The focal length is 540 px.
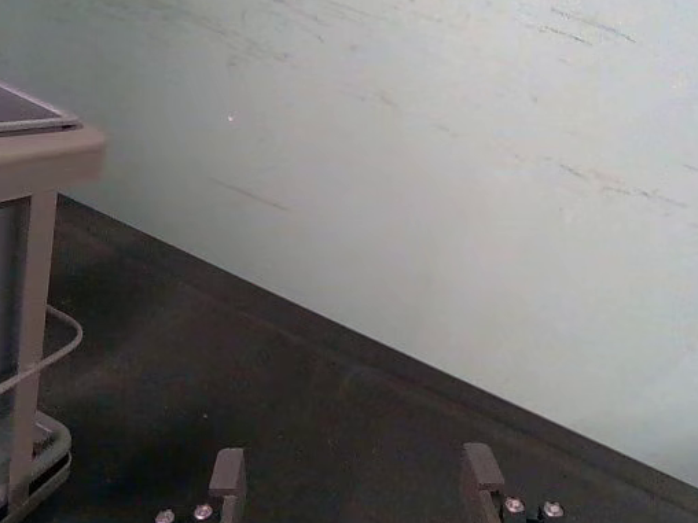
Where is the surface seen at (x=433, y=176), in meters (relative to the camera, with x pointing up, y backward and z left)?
(0.106, -0.682, -0.104)

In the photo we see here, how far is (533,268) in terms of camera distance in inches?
27.21

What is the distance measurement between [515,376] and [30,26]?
84.4 cm

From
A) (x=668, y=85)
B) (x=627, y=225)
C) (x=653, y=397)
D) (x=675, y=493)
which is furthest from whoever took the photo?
(x=653, y=397)

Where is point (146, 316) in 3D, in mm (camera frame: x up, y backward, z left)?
(-51, -492, 188)

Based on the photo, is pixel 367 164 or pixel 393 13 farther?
pixel 367 164

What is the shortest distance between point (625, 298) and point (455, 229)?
219mm

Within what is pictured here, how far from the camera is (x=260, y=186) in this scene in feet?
2.445

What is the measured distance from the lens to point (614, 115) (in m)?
0.607

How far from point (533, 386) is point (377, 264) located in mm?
271

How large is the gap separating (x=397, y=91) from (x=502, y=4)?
144 millimetres

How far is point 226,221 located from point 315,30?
0.950ft

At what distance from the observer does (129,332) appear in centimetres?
47.1

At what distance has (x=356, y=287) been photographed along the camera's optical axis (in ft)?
2.512

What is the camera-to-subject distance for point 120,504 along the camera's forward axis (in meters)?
0.356

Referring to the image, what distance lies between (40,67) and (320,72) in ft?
1.416

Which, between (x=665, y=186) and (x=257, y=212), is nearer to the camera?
(x=665, y=186)

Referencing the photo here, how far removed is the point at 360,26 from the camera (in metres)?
0.639

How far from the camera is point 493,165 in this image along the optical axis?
659 mm

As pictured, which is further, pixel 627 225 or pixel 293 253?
pixel 293 253

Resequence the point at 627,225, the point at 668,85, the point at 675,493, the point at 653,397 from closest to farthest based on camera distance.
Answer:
the point at 675,493
the point at 668,85
the point at 627,225
the point at 653,397

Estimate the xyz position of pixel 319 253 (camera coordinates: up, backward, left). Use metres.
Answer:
(0.012, -0.760, 0.042)

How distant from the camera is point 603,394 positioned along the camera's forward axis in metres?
0.727
